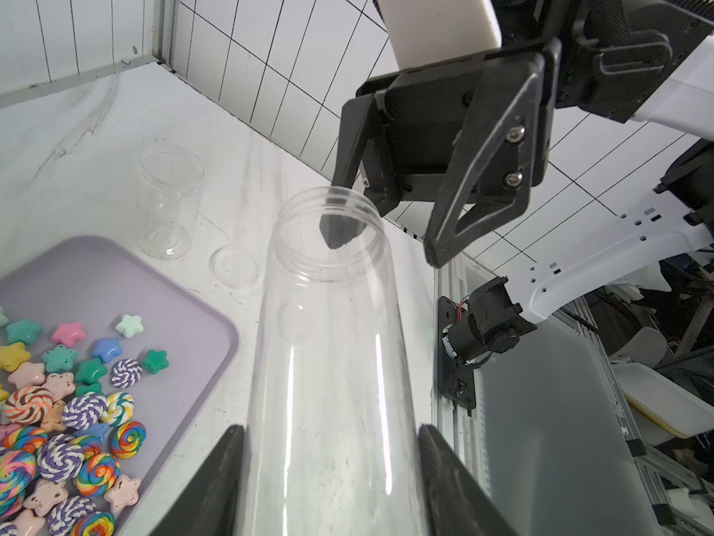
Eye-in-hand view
Along the approach axis only, how far from the fingertips to the tray at 186,302 in centimetres? -> 24.3 cm
How much more must the gripper move forward for its fingers to be level with the candies at 37,417 in centimetres? -> 9.7 cm
Would lining up on the tray at 186,302 mean heading right? -> No
Does the candies at 37,417 lie left or right of the jaws? -> Left
